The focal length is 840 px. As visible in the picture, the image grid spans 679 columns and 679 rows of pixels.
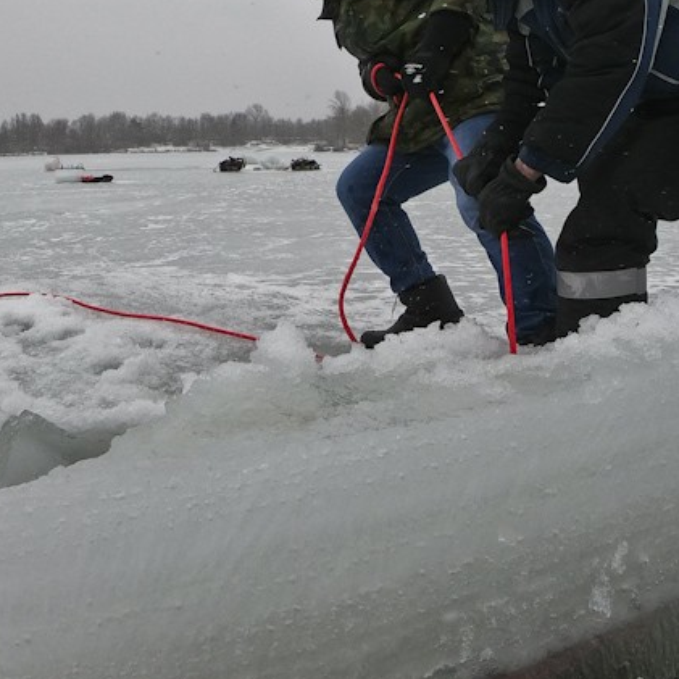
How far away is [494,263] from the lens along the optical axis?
104 inches

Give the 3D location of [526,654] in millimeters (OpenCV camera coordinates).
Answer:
(242, 404, 1070)

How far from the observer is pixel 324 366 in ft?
4.60

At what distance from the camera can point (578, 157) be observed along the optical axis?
64.8 inches

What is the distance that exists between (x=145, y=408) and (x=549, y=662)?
132 centimetres

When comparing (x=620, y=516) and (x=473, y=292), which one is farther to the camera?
(x=473, y=292)

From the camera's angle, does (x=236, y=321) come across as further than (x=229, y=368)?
Yes

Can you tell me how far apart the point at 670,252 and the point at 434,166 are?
2834 millimetres

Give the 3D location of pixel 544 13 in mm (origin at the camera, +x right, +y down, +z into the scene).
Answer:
(457, -728, 1806)

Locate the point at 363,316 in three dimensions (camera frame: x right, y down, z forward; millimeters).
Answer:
(106, -98, 3501)

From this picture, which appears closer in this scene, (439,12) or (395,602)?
(395,602)

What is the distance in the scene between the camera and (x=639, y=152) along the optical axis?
183 centimetres

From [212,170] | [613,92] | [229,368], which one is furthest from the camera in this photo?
[212,170]

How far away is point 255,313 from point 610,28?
218 centimetres

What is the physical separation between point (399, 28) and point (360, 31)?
0.14 meters

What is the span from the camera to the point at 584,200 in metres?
1.89

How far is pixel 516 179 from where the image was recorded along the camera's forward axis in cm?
181

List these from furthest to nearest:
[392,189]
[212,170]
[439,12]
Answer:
[212,170], [392,189], [439,12]

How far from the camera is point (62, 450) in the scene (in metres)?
1.74

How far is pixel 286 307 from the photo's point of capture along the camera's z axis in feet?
11.9

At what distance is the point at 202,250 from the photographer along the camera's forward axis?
220 inches

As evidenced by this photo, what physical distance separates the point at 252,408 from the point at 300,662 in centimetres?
34

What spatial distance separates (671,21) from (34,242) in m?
5.37
